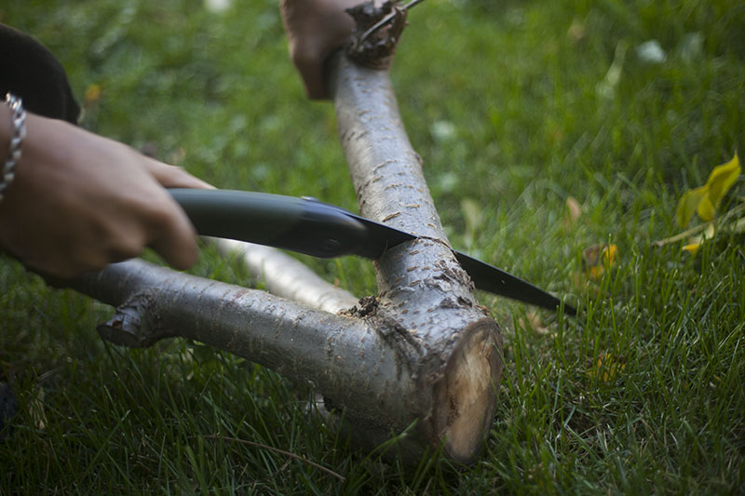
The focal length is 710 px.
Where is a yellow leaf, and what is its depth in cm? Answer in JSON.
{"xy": [708, 194], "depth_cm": 55.4}
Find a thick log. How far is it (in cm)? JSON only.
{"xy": [366, 344], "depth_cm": 42.7}
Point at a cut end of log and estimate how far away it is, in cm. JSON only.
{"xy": [468, 393], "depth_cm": 42.3}
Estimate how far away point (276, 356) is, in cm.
45.8
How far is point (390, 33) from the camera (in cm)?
61.1
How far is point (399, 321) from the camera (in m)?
0.424
